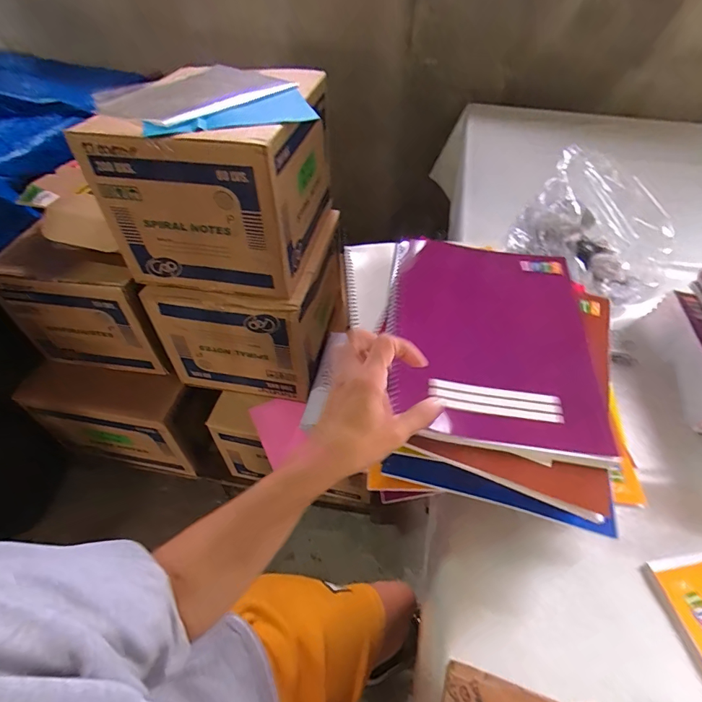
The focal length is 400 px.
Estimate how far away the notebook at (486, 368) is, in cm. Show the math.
Endpoints: (388, 395), (605, 395)
Actual span ≈ 22.1 cm
Apparent span = 605 - 388 = 217 px
Depth = focal length * actual span / apparent span = 400 * 22.1 / 217 = 40.7 cm
